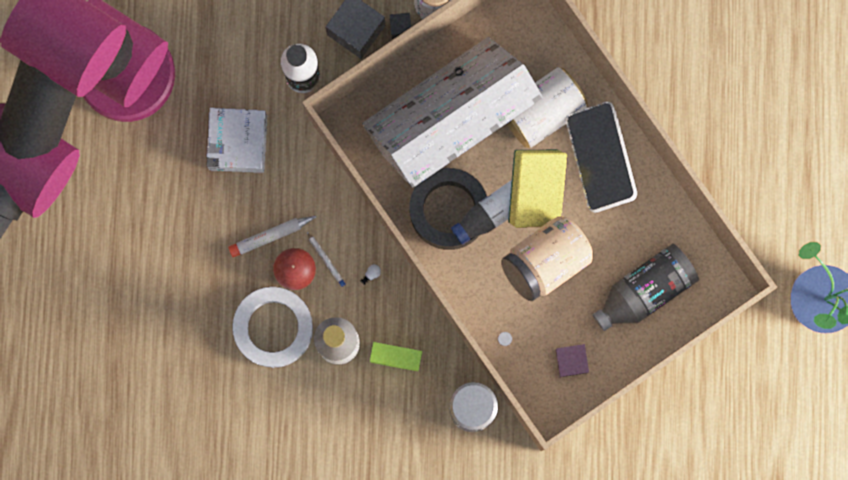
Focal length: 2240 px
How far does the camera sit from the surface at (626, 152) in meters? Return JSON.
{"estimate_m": 3.30}
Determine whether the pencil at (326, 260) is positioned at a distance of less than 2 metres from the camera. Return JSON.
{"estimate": false}
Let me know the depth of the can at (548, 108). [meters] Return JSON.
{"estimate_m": 3.23}
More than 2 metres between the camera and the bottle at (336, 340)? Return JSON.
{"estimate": true}
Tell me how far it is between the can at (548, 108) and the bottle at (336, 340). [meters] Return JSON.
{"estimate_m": 0.46}
